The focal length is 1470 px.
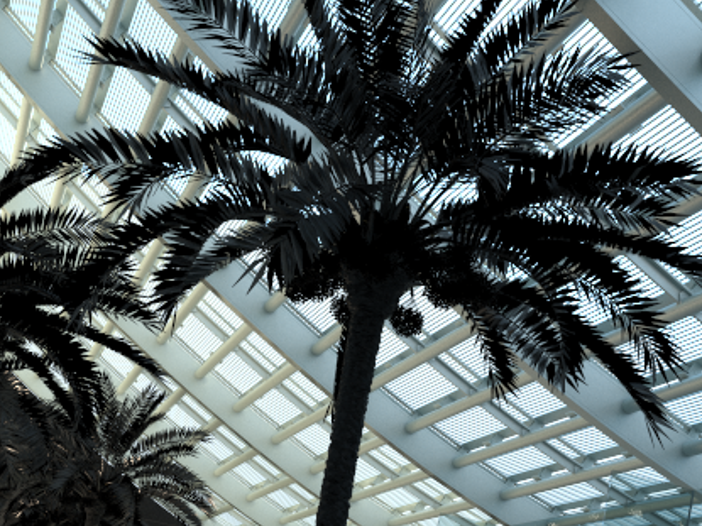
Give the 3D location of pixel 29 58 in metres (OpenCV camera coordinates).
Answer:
(-4.66, -2.84, 23.26)

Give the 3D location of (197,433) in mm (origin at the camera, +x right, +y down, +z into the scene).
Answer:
(-3048, 3319, 29391)

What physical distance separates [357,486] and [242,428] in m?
2.56

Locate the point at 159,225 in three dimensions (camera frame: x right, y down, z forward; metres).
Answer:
(-1.47, -0.26, 11.95)

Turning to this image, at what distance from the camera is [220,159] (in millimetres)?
11353

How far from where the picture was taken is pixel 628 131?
13409mm

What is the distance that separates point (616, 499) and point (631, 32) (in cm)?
503

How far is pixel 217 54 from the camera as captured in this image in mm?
17521

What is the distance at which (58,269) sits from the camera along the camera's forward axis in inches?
629

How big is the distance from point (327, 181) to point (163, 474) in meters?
20.6

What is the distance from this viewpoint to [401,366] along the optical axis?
21.4 m

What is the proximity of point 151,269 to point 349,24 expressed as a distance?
50.9 feet

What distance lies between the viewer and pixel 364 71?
11383mm

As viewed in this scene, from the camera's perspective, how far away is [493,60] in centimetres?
1190

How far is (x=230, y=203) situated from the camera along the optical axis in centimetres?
1055

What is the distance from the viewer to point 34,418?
21374mm

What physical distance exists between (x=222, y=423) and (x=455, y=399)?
8109 millimetres
